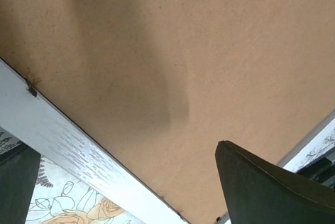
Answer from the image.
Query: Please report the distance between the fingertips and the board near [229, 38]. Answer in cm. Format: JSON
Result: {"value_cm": 7.7}
